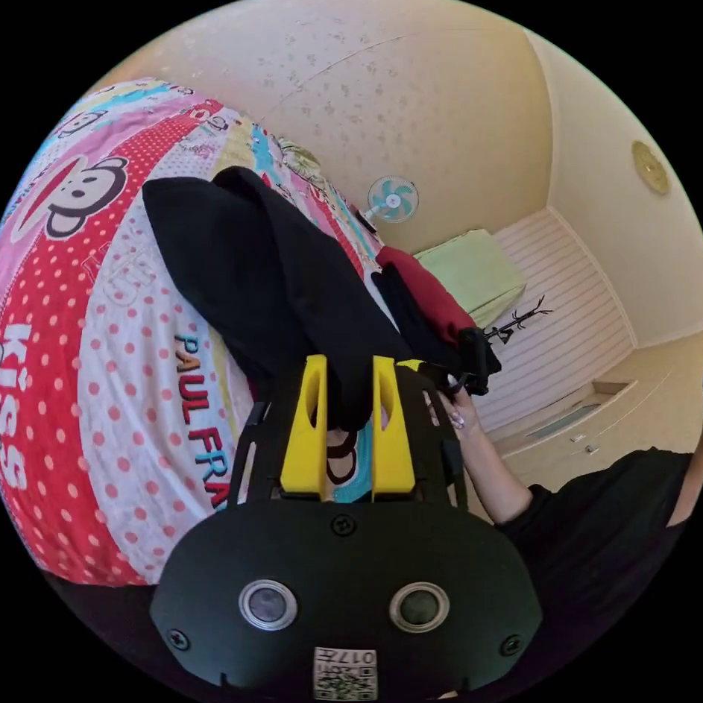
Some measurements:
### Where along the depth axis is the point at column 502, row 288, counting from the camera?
approximately 1.80m

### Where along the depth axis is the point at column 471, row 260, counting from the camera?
approximately 1.98m

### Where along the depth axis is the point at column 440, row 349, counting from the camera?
approximately 0.53m

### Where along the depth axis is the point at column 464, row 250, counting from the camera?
approximately 2.03m

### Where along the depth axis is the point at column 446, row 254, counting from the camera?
approximately 2.12m

